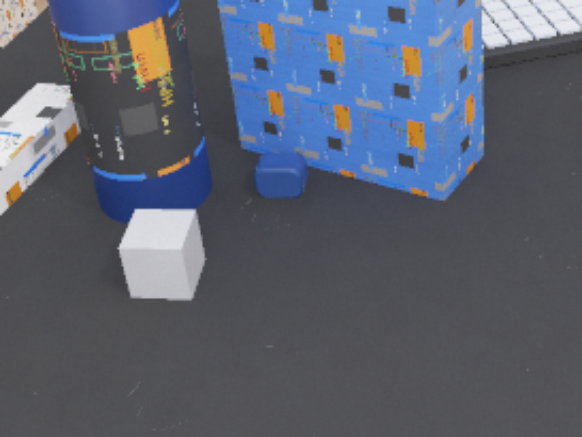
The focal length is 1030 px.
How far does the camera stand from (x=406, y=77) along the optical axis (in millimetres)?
687

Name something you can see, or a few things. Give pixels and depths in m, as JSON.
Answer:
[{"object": "cube", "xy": [163, 254], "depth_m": 0.653}, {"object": "plug", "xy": [280, 173], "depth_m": 0.739}, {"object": "box", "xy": [354, 24], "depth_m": 0.684}]

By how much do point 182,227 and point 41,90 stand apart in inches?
10.44

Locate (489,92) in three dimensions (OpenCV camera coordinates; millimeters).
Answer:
(150, -99, 839)

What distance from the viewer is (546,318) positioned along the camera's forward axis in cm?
63.3

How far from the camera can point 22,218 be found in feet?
2.516

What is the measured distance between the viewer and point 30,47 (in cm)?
100.9

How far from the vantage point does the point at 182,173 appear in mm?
731

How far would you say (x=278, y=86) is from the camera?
0.752m

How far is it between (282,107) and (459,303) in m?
0.202

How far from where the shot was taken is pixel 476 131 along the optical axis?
0.747 m

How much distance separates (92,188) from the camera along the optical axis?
79.0 centimetres

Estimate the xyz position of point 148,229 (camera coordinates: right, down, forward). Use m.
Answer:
(-0.093, 0.007, 0.669)
